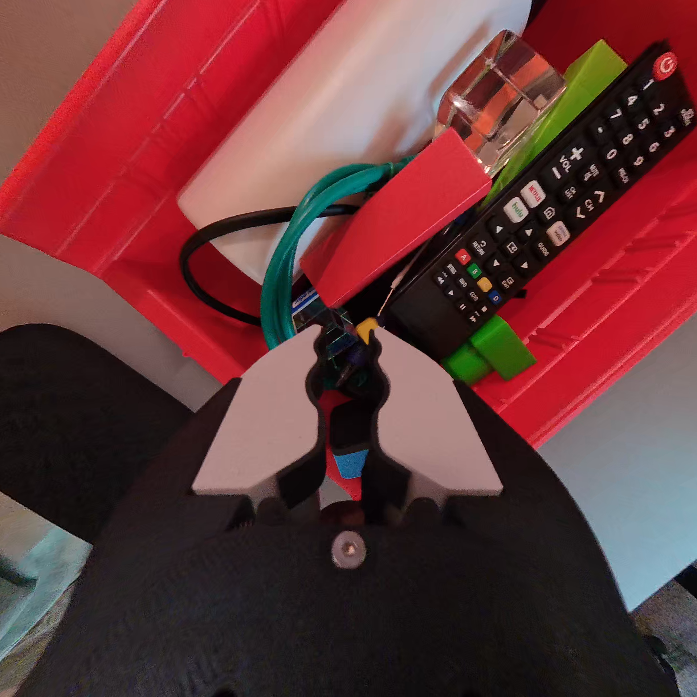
Of the spot at pixel (161,418) and the black remote seen at (546,207), the one in front from the camera's view is the black remote seen at (546,207).
The depth of the white cylinder seen at (338,112) is 12.6 cm.
The camera sees the red block seen at (395,227) at a depth of 13.3 cm.
Depth comparison of the spot at pixel (211,261) and the spot at pixel (44,206): the farther is the spot at pixel (211,261).
As for the spot at pixel (185,169) and the spot at pixel (253,293), the farther away is the spot at pixel (253,293).
The spot at pixel (79,356) lies at roughly 19.8 cm from the camera.
